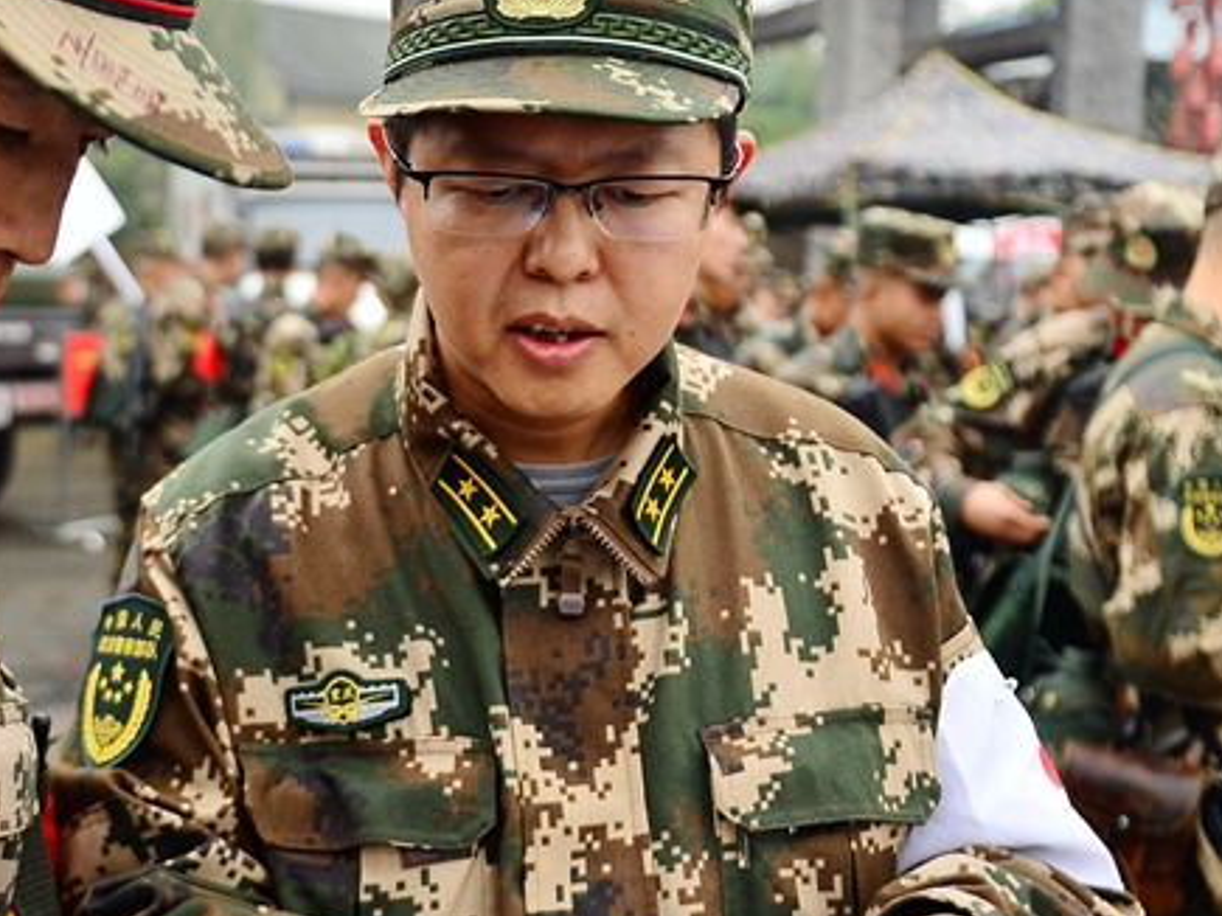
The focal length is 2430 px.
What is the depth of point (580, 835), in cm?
127.6
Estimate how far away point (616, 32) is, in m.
1.284
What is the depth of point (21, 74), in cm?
97.5
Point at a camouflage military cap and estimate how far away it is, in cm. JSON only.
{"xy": [568, 4], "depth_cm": 128.0}
